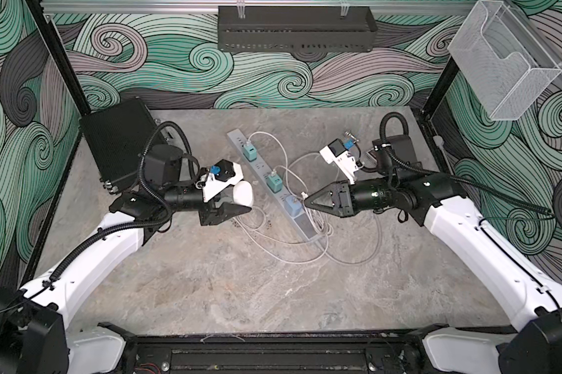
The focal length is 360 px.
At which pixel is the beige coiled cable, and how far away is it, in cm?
(320, 262), 89.9 cm
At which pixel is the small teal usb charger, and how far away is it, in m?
(250, 154), 1.035 m
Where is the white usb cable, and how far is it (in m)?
(327, 240), 0.930 m
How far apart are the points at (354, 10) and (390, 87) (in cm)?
36.8
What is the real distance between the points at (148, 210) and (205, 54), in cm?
65.1
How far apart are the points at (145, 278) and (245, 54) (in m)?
0.68
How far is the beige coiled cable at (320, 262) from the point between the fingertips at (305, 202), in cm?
25.0
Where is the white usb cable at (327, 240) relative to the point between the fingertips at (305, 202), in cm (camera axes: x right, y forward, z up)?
9.3, 19.3, -13.0
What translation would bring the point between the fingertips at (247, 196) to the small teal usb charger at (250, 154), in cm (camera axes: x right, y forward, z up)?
1.5, 27.7, 7.8
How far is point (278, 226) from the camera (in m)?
0.96
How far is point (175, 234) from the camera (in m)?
0.95
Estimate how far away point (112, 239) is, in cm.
52.6
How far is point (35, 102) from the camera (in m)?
0.98
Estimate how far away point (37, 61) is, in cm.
100.0
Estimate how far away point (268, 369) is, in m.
0.76
